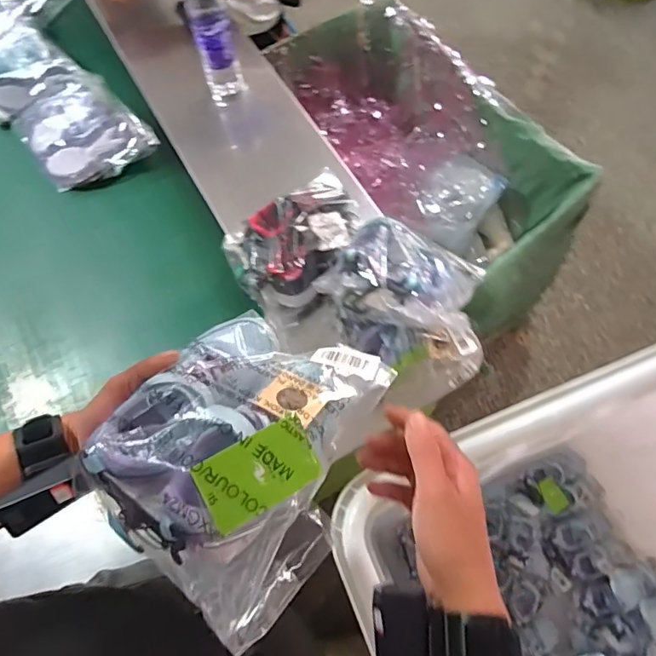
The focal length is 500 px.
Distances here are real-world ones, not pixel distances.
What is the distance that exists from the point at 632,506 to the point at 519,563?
0.996 ft

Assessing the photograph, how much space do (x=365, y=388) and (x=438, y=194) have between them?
0.914 meters

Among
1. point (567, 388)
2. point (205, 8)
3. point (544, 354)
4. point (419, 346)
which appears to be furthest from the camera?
point (544, 354)

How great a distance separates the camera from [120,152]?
907 mm

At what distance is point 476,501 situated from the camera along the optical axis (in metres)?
0.363

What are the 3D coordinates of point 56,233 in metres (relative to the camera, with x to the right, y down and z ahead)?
(-0.567, -0.197, 1.064)

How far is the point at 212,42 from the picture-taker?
35.16 inches

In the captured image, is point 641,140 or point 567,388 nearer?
point 567,388

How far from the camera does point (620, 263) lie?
5.392 ft

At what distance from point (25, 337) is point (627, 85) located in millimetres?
2347

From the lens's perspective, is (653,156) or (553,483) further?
(653,156)

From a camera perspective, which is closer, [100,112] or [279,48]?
[100,112]

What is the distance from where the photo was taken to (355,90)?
134.1 cm

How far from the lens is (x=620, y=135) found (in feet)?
6.132

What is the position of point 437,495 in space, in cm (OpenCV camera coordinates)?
(7.9, 12.0, 35.8)

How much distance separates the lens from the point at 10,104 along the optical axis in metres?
0.997

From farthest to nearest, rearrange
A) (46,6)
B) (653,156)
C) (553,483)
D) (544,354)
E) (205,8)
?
(653,156) → (544,354) → (553,483) → (46,6) → (205,8)

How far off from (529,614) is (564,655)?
11.5 cm

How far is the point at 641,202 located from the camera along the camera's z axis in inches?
64.91

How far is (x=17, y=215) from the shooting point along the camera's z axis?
1.064 metres

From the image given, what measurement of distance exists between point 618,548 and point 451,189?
38.31 inches

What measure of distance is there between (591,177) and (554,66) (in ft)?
4.581

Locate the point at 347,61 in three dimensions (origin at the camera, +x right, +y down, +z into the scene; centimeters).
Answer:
(5.0, -67.4, 127.1)
